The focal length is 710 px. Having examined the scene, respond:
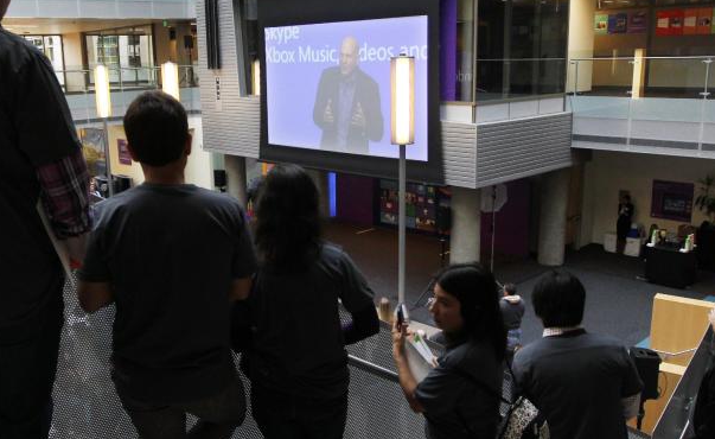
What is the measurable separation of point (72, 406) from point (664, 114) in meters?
12.9

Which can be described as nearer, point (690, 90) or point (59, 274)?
point (59, 274)

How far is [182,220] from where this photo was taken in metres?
1.83

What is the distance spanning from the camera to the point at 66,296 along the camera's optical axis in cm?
236

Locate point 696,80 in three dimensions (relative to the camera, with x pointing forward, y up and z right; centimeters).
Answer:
(1253, 239, 583)

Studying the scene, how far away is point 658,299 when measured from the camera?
985cm

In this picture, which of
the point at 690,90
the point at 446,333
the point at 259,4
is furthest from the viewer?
the point at 259,4

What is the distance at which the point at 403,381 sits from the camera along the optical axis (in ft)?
8.14

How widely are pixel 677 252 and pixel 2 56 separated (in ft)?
46.7

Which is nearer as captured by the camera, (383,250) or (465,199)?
(465,199)

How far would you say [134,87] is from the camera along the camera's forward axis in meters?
20.1

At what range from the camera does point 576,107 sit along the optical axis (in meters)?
14.6

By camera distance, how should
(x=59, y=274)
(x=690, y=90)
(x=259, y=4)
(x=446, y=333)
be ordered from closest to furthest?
(x=59, y=274) < (x=446, y=333) < (x=690, y=90) < (x=259, y=4)

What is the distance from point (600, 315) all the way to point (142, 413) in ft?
38.9

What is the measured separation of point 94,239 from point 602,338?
1.86 meters

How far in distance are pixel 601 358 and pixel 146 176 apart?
1.73 metres

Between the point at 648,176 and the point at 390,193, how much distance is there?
21.5 feet

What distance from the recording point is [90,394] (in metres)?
2.41

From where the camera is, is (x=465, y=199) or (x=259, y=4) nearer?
(x=465, y=199)

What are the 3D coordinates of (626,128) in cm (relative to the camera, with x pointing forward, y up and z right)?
(1381, 172, 513)

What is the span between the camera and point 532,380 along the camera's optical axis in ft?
8.68

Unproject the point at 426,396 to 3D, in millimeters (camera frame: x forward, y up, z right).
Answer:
(2357, -591, 228)

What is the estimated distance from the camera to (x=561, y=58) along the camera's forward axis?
1449 centimetres
